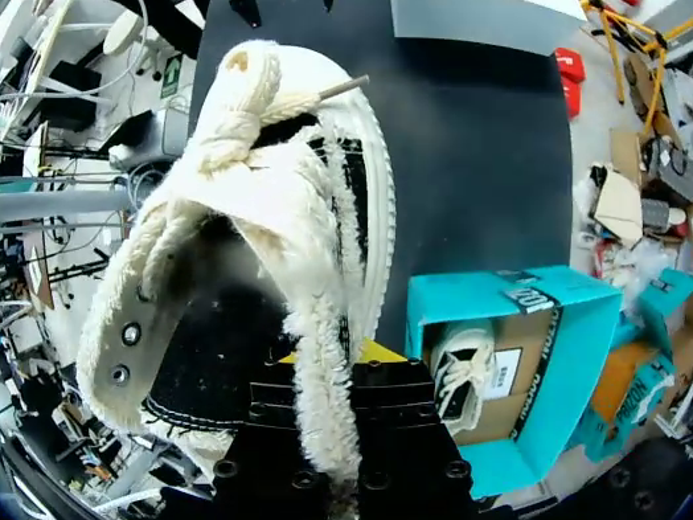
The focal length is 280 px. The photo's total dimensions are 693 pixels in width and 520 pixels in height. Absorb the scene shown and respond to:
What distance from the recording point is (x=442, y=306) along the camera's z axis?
0.949 ft

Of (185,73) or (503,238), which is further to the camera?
(185,73)

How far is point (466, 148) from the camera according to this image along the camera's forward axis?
365 mm

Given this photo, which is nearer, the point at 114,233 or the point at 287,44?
the point at 287,44

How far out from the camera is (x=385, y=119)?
0.373 m

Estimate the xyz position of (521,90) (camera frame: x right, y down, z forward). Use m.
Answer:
(0.290, -0.269, 0.328)

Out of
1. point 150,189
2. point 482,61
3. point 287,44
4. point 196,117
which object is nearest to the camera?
point 482,61

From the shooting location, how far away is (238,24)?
36.3 centimetres

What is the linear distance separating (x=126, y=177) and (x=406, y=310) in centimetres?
129.0

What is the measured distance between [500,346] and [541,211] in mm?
236

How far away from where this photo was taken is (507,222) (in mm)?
377

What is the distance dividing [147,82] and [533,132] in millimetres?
1987

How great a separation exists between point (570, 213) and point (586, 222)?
0.110 meters

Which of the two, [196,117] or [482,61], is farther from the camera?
[196,117]

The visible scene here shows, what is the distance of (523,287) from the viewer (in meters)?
0.302

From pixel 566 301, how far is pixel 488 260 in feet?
0.532

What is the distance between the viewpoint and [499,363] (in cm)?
42.2

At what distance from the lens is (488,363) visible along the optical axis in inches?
14.07

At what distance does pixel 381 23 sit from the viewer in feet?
1.103

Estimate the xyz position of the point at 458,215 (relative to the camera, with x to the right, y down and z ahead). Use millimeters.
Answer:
(165, -64, 386)

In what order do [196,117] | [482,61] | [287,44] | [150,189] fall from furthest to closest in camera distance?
[150,189] → [196,117] → [287,44] → [482,61]

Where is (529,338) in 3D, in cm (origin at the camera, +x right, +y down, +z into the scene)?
(32.0, 14.5, 40.2)

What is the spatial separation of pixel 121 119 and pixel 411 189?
6.589 feet
